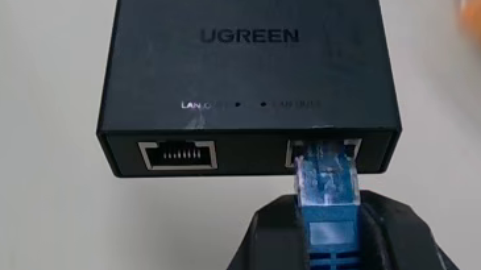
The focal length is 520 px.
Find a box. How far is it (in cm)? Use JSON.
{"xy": [248, 65], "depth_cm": 10.1}
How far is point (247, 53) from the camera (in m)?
0.102
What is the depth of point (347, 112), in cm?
9.7
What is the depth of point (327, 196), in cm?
9.4
